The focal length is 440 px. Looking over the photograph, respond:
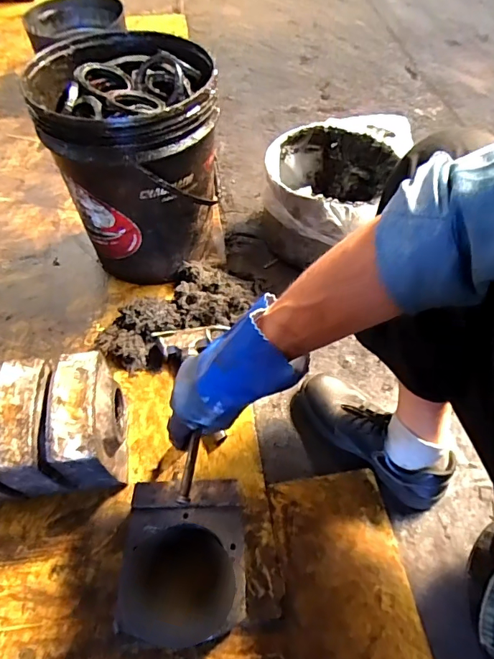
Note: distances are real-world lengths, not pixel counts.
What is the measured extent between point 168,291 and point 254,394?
1.694 ft

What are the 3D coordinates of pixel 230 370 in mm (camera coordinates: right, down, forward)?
(-18, 44, 478)

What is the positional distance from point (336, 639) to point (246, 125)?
133.8 cm

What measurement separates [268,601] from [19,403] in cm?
44.7

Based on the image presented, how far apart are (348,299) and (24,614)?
62.1 cm

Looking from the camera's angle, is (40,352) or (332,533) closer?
(332,533)

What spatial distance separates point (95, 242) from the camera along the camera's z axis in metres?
0.89

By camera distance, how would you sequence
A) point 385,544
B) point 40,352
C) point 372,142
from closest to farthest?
point 385,544 < point 40,352 < point 372,142

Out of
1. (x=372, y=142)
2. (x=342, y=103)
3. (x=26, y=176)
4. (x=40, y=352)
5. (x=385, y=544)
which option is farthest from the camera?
(x=342, y=103)

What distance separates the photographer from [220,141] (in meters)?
1.33

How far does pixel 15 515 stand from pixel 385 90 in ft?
5.48

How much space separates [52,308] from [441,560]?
842 mm

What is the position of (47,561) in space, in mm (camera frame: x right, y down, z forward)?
(-295, 344, 647)

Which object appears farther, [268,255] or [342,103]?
[342,103]

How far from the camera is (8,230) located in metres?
1.04

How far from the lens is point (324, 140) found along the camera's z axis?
101.9 centimetres

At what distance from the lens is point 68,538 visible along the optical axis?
667 millimetres

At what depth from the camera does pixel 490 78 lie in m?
1.65

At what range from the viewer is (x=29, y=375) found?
61.7 cm

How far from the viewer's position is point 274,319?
447mm

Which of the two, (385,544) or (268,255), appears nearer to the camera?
(385,544)

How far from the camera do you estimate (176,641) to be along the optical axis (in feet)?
1.84

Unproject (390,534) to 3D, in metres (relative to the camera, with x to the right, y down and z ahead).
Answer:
(0.223, 0.319, 0.681)
